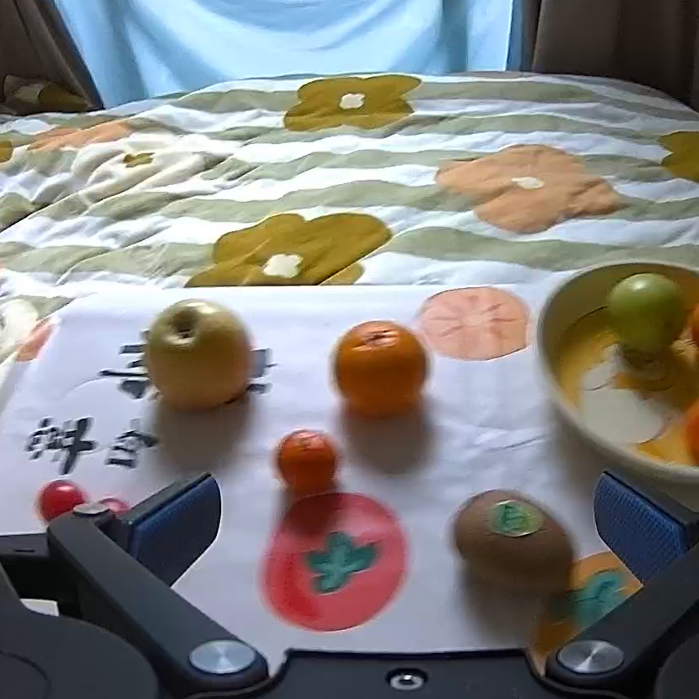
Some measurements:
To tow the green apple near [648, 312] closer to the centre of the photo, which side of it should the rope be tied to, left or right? left
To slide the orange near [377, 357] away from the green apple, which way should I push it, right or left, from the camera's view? left
